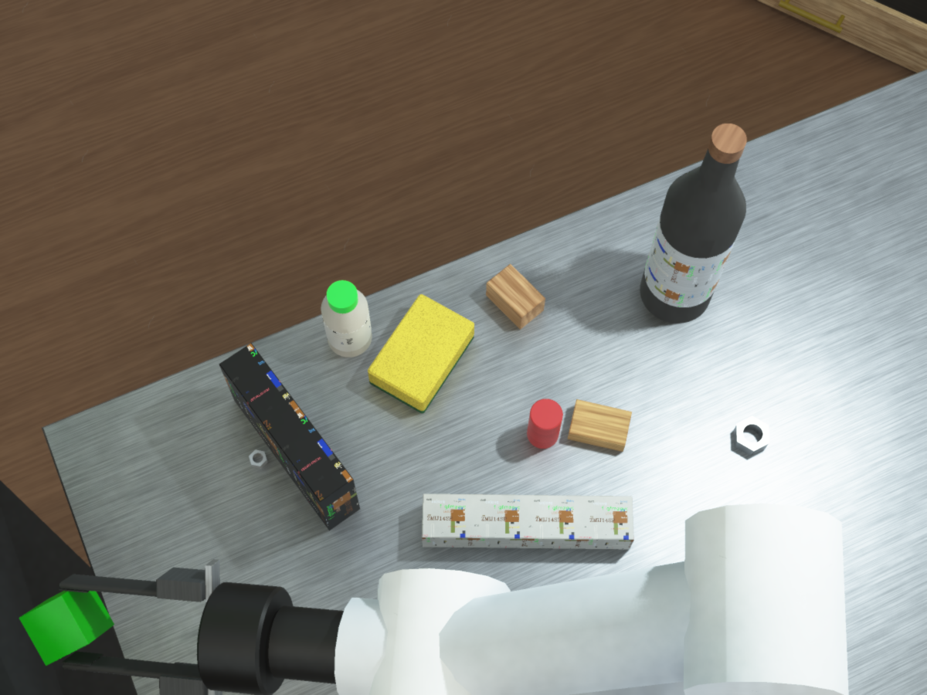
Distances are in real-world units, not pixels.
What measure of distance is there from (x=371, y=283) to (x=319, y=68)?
17.45 inches

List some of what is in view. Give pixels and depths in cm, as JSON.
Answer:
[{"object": "box", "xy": [528, 521], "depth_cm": 127.3}, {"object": "sponge", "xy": [421, 353], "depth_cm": 134.5}]

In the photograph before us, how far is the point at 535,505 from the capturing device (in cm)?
127.9

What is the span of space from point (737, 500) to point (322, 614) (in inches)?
19.33

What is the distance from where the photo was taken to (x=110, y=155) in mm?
2308

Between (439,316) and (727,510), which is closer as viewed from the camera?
(727,510)

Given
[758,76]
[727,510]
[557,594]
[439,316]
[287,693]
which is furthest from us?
[758,76]

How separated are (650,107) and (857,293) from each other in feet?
3.331

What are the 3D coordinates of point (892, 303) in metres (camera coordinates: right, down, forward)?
(0.456, -0.046, 1.408)

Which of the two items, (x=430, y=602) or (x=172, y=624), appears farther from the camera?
(x=172, y=624)

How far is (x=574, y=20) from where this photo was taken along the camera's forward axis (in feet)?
7.966

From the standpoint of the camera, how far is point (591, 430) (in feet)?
4.356

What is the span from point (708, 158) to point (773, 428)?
0.331 m

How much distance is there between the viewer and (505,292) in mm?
1374

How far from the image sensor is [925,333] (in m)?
1.394

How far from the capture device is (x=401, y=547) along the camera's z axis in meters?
1.299

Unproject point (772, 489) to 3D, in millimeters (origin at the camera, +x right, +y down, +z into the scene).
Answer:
(309, 142, 1326)

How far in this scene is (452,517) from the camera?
127.4cm
